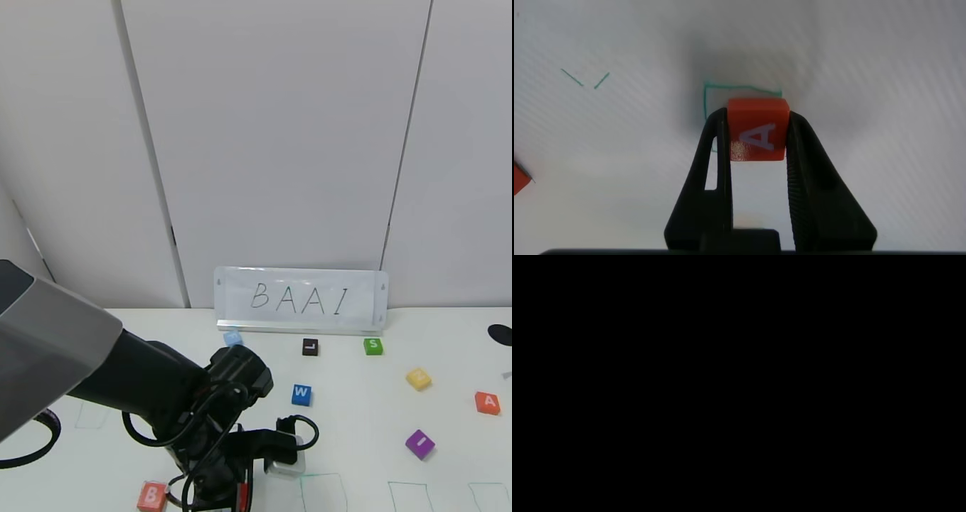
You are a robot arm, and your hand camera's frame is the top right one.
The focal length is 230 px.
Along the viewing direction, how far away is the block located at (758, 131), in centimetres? Approximately 10.9 cm.
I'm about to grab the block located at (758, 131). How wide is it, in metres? Approximately 0.027 m.
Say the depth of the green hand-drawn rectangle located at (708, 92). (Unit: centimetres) Approximately 11.8 cm.
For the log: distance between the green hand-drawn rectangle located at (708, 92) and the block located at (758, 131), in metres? Approximately 0.033 m.
